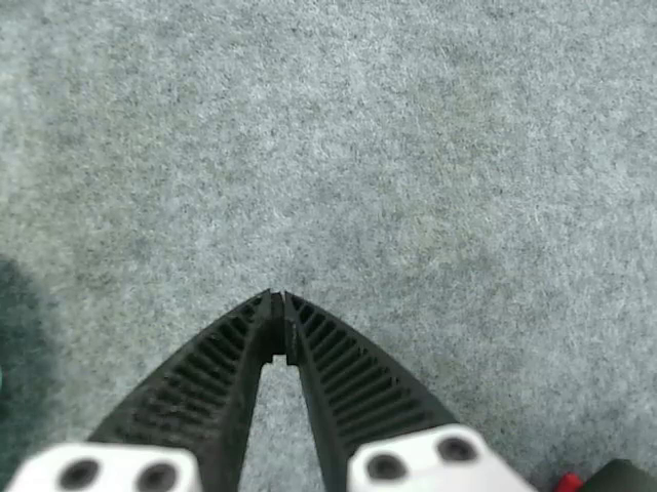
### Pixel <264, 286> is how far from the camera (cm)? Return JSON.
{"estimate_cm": 17.4}

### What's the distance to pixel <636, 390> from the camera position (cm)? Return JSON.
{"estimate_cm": 18.9}

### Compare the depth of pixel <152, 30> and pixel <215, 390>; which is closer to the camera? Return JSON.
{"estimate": "pixel <215, 390>"}

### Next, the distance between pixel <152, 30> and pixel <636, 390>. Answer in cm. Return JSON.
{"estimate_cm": 24.3}

